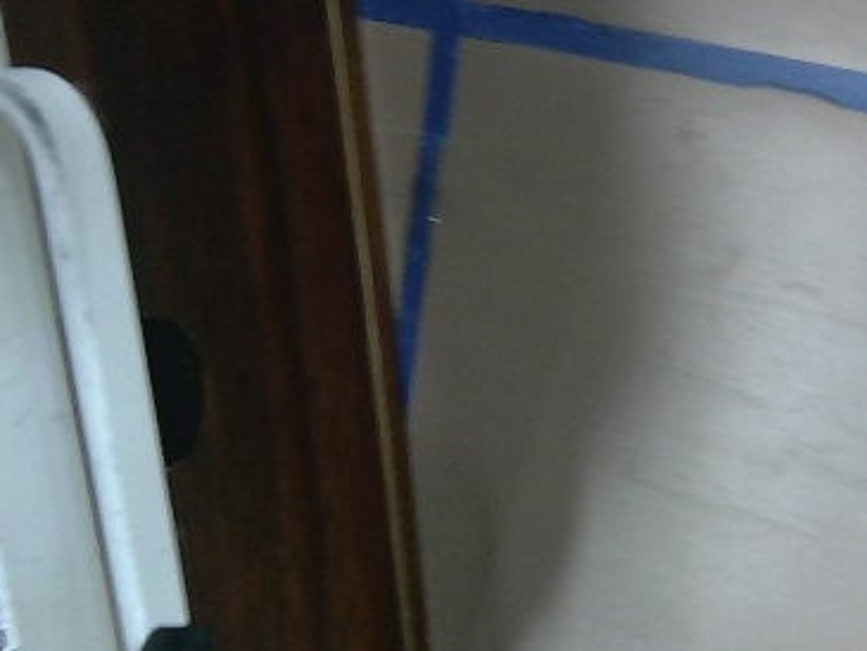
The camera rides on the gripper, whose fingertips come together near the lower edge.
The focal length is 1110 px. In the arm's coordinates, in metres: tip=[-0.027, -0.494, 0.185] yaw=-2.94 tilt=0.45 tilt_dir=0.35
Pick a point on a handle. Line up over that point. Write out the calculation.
Handle: pixel (8, 188)
Spot straight below the gripper: (790, 355)
Gap right in the image ~ -0.128 m
Gap up in the image ~ 0.059 m
Image right, in the arm's axes = (cos(yaw), sin(yaw)) = (cos(-2.94), sin(-2.94)) = (-0.980, -0.200)
Image up, in the arm's axes = (-sin(yaw), cos(yaw)) = (0.200, -0.980)
Move = gap right * image right + gap up * image up = -0.128 * (-0.980, -0.200) + 0.059 * (0.200, -0.980) = (0.137, -0.032) m
New position = tip + move = (-0.027, -0.494) + (0.137, -0.032) = (0.110, -0.526) m
Length of the move = sqrt(0.137**2 + (-0.032)**2) = 0.141 m
Lined up to begin with (within 0.02 m)? 0.141 >= 0.02, so no
